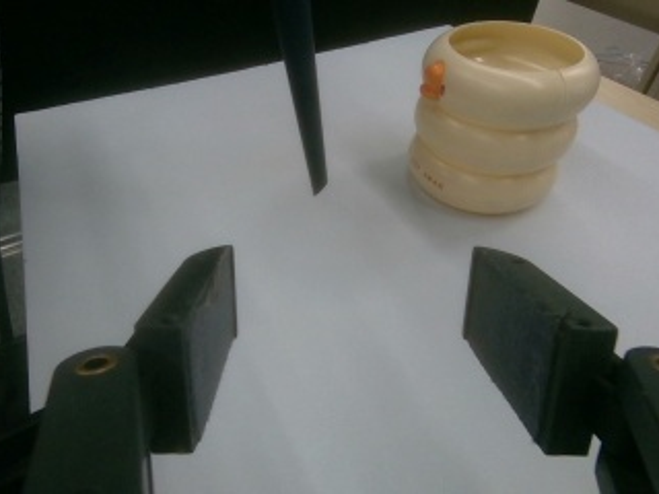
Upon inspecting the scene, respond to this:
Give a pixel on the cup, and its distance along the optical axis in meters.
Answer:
(497, 101), 0.253 meters

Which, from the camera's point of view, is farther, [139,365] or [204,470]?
[204,470]

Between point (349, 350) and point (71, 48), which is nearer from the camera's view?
point (349, 350)

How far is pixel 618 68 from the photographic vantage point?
1839mm

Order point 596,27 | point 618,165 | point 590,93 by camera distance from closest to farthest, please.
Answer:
point 590,93, point 618,165, point 596,27

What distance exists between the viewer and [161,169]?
34.5 centimetres

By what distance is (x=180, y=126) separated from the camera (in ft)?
1.279

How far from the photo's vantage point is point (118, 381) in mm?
62

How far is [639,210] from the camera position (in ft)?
1.056

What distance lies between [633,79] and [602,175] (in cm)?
180.6

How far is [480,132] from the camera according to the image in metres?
0.271

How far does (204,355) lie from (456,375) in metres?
0.178

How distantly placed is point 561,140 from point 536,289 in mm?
230

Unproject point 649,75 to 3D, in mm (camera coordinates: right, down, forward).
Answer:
(1035, -557, 1486)

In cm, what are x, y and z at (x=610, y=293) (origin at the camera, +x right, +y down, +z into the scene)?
(16.5, 2.7, 26.8)

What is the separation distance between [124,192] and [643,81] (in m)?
1.750

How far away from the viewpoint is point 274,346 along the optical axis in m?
0.237

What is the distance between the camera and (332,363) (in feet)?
0.758
